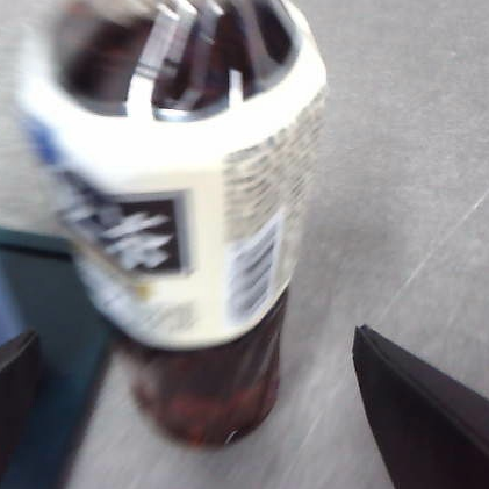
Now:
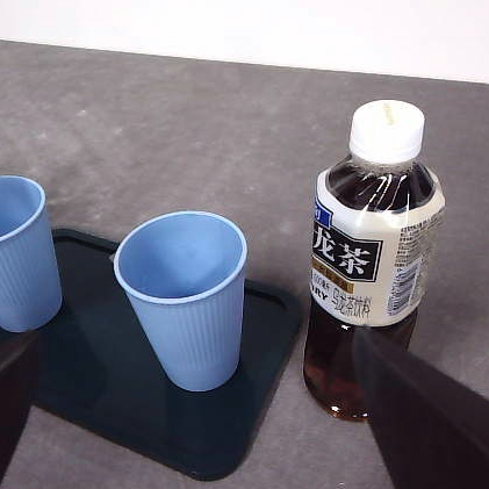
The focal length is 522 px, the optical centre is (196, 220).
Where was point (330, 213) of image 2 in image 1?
[55, 132]
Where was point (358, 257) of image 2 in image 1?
[138, 234]
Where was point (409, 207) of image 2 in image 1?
[240, 95]
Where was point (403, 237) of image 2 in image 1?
[232, 178]
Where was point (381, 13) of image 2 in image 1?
out of view
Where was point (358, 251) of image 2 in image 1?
[136, 220]
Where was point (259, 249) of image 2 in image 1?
hidden
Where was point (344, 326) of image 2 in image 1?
[154, 351]
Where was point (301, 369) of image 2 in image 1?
[128, 374]
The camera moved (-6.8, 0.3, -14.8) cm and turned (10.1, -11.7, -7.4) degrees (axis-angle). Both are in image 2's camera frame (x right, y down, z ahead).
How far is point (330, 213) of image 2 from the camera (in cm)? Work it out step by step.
In image 1: (55, 132)
Lens distortion: small
With the camera's turn undone = (55, 132) rotated by (-10.1, 11.7, 7.4) degrees = (172, 216)
Disparity in x = 172 - 330 = -158 px
Pixels from centre = 172 - 196 = -24 px
Depth = (focal length × move right - pixels from centre × move ahead) / disparity = (522 × (-6.8) - (-24) × (-14.8)) / (-158) = (-3549.6 - 355.2) / (-158) = -3904.8 / (-158) = 24.7 cm
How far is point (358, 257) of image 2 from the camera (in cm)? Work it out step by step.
In image 1: (138, 234)
Lens distortion: small
With the camera's turn undone = (138, 234) rotated by (-10.1, 11.7, 7.4) degrees = (237, 327)
Disparity in x = 237 - 358 = -121 px
Pixels from centre = 237 - 196 = 41 px
Depth = (focal length × move right - pixels from centre × move ahead) / disparity = (522 × (-6.8) - 41 × (-14.8)) / (-121) = (-3549.6 - (-606.8)) / (-121) = -2942.8 / (-121) = 24.3 cm
